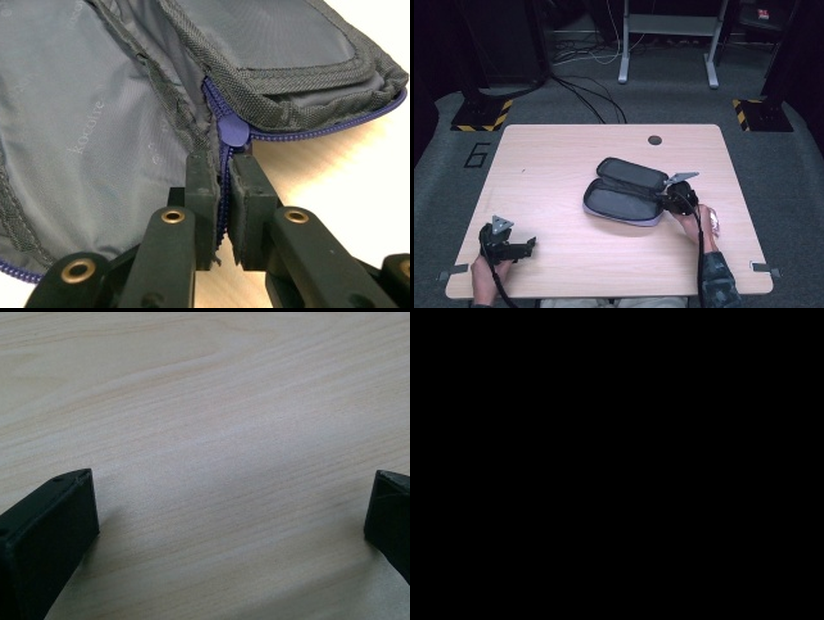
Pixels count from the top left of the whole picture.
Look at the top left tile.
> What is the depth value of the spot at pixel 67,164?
Maybe 127 mm.
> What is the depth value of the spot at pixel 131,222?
Maybe 112 mm.
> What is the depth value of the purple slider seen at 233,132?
Maybe 94 mm.
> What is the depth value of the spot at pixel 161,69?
Maybe 141 mm.
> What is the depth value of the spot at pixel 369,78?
Maybe 105 mm.
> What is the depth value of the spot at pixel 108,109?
Maybe 143 mm.
